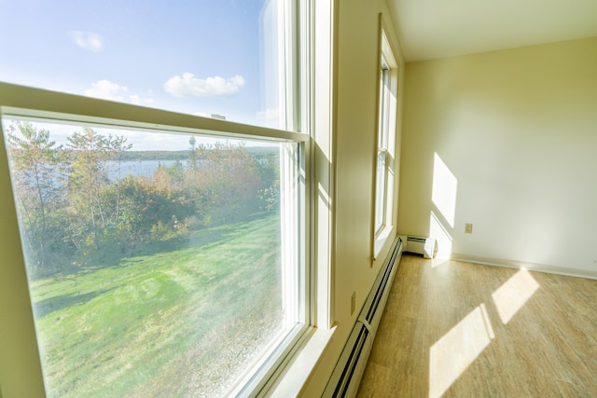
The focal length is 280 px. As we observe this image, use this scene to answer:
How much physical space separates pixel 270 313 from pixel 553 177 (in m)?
3.47

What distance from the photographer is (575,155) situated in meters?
2.88

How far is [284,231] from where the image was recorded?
109 cm

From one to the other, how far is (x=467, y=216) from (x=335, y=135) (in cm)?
295

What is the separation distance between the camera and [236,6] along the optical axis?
0.75 metres

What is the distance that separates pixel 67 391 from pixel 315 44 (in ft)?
3.82

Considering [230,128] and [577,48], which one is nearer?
[230,128]

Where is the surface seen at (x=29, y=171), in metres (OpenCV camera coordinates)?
(-0.37, -0.04, 0.39)

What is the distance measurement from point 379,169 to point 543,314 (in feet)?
5.81

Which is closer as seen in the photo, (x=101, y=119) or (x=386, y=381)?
(x=101, y=119)

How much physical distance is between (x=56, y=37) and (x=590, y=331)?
318 centimetres

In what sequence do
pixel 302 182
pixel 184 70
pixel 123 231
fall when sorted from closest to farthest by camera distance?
pixel 123 231 → pixel 184 70 → pixel 302 182

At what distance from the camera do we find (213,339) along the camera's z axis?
750 mm

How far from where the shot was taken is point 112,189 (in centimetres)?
49

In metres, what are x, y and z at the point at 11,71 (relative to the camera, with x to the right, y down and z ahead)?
(-0.38, -0.17, 0.37)

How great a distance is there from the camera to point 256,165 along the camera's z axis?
34.8 inches

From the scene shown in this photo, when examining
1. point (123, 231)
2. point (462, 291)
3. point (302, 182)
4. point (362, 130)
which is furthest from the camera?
point (462, 291)

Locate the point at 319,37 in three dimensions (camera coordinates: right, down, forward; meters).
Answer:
(0.08, -0.60, 1.05)

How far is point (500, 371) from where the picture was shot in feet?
5.48

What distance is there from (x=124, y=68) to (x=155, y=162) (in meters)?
0.17

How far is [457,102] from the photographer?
10.7 ft

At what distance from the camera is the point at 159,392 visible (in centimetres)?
62

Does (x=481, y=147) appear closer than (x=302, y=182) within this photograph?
No
